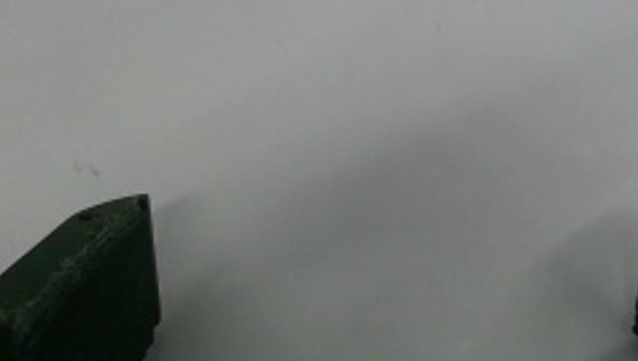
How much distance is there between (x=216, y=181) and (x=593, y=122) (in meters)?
0.080

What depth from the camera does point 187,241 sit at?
0.387 feet

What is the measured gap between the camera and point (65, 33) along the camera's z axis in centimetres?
14.1

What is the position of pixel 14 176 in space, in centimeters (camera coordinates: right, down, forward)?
(-6.4, -0.1, 12.7)

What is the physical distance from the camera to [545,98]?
124 millimetres

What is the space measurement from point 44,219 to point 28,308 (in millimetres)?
65

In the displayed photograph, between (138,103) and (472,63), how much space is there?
0.244 feet

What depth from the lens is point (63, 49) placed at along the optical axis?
13.9cm

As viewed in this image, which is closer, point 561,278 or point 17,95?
point 561,278

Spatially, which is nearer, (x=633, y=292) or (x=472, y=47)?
(x=633, y=292)

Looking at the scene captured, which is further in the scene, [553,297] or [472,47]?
[472,47]

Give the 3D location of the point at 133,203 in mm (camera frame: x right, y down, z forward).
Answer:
(-28, 4, 90)

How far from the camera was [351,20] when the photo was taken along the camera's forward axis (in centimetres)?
13.6

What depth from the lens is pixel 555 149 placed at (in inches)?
4.68

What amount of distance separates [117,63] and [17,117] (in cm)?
2.5

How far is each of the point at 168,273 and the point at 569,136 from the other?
86mm

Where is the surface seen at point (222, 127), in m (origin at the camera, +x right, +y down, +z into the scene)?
(-0.021, -0.011, 0.127)

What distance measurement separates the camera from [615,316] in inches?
4.14

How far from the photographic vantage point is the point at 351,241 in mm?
115

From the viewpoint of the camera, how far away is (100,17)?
0.142 m

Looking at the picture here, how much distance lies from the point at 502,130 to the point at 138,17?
88 mm
